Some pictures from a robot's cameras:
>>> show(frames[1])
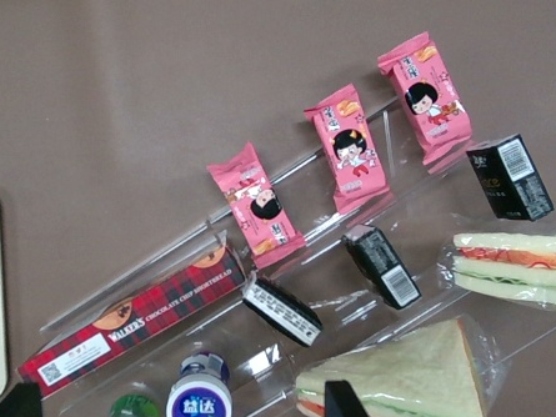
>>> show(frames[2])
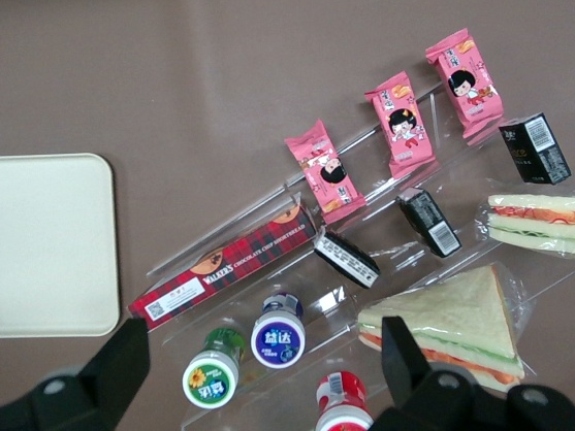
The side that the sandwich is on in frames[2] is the right.
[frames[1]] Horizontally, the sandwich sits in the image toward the right.
